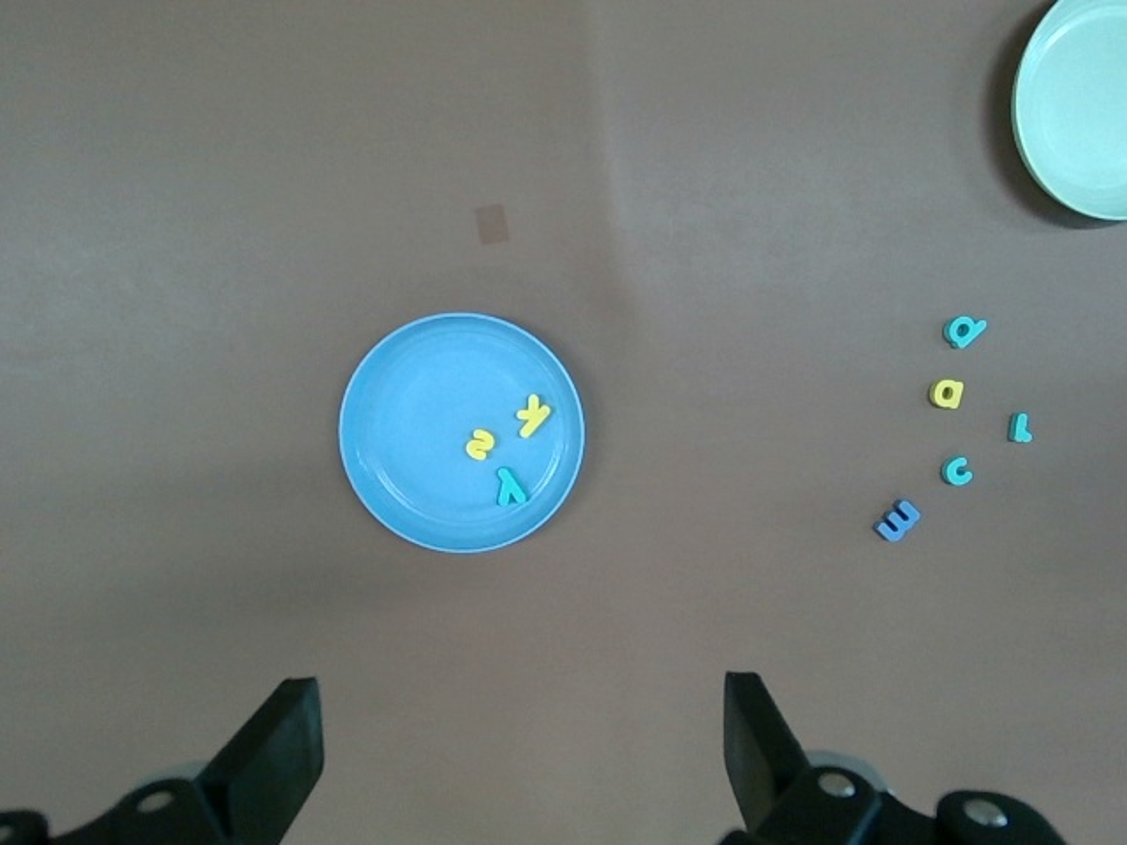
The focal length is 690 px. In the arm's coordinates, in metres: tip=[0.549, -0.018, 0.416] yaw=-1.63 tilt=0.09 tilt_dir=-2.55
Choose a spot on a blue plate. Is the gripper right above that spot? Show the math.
Blue plate: at (405, 440)
Spot straight below the gripper: (530, 427)
Error right in the image ≈ -0.105 m
Error up in the image ≈ -0.009 m
Image right, in the arm's axes = (cos(yaw), sin(yaw)) = (cos(-1.63), sin(-1.63)) = (-0.059, -0.998)
Image up, in the arm's axes = (-sin(yaw), cos(yaw)) = (0.998, -0.059)
Move = error right × image right + error up × image up = -0.105 × (-0.059, -0.998) + (-0.009) × (0.998, -0.059) = (-0.003, 0.105) m
Target = tip + move = (0.549, -0.018) + (-0.003, 0.105) = (0.546, 0.087) m
Distance to move = √((-0.003)² + 0.105²) = 0.105 m
Lined up (within 0.02 m)? 0.105 ≥ 0.02, so no
